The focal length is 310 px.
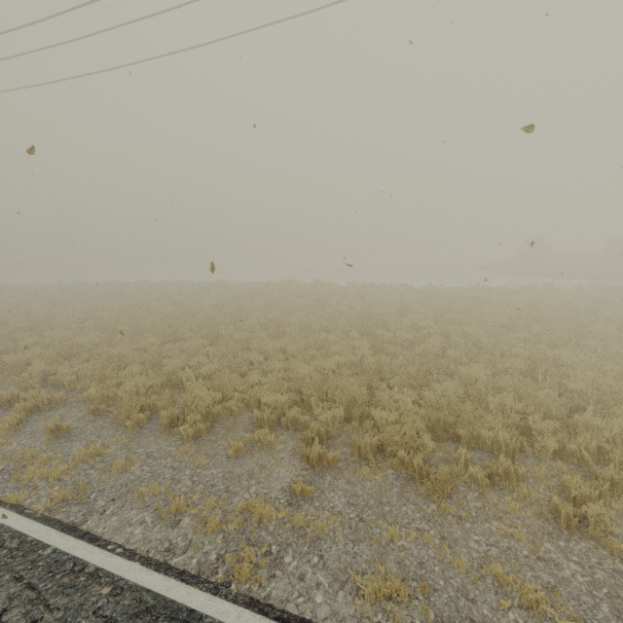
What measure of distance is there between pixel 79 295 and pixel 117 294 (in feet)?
7.43

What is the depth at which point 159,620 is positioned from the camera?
116 inches

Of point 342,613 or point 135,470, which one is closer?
point 342,613

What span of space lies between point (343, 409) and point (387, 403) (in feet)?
4.04

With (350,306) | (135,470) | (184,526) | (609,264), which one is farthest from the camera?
(609,264)

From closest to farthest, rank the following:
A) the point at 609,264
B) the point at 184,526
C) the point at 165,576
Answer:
the point at 165,576 → the point at 184,526 → the point at 609,264

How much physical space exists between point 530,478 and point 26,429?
940 centimetres

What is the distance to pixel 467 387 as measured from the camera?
700 centimetres

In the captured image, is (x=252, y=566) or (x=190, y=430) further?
(x=190, y=430)

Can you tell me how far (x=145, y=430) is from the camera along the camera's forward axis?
247 inches

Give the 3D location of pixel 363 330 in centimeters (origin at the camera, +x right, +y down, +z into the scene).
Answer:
(186, 68, 1110)

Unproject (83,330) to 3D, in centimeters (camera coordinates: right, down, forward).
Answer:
(-1026, 85, 1400)

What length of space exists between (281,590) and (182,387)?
6.12 metres

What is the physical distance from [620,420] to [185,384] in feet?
29.2

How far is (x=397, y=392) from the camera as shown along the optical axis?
23.7 ft

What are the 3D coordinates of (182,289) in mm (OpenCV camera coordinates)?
(-9491, -1612, 22922)

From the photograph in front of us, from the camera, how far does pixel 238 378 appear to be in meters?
8.06

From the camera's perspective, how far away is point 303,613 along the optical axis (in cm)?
305

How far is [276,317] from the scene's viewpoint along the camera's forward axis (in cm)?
1277

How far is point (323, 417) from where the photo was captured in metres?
5.56

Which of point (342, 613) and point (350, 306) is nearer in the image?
point (342, 613)

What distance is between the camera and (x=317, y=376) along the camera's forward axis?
7.04 meters
